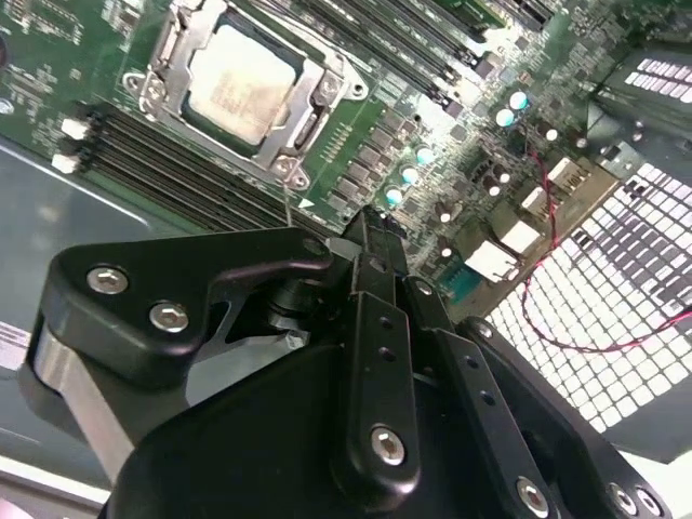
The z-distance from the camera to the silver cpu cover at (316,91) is 0.203 m.
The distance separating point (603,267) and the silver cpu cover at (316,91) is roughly 0.149 m.
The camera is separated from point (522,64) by 0.197 m.
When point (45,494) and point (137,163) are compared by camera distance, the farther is point (137,163).
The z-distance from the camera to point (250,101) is 0.202 m.
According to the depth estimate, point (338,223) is 0.242 m from the camera.
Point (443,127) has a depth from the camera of 0.213 m.
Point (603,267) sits 0.175 m from the camera.
